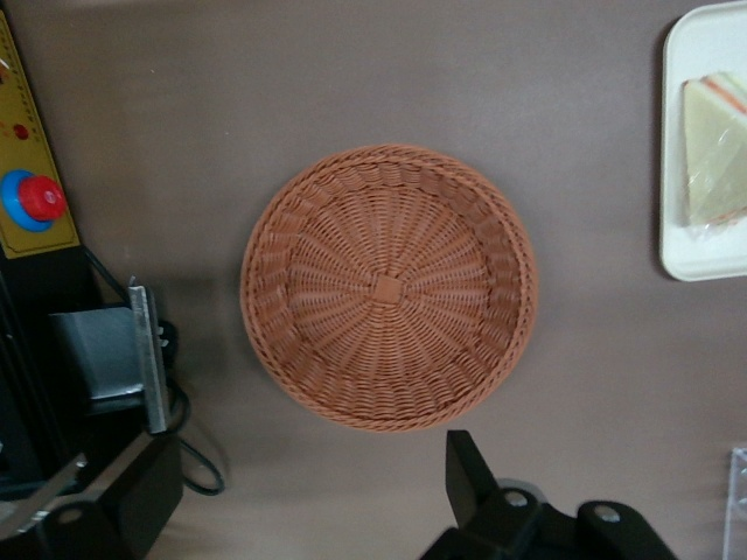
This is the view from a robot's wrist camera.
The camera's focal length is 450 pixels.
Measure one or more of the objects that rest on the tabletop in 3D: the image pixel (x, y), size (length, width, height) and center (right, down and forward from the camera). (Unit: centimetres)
round wicker basket: [385, 287], [28.3, 28.2, 6.0], [1.6, 1.2, 47.5] cm

